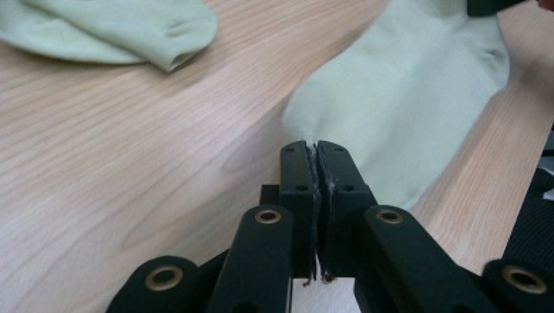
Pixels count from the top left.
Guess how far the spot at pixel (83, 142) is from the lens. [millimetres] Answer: Roughly 133 millimetres.
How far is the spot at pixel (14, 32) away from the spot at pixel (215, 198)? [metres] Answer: Approximately 0.127 metres.
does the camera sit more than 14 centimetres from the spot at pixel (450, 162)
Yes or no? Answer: yes
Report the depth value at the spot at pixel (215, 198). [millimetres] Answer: 134 millimetres.
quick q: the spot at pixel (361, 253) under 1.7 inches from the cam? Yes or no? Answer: no
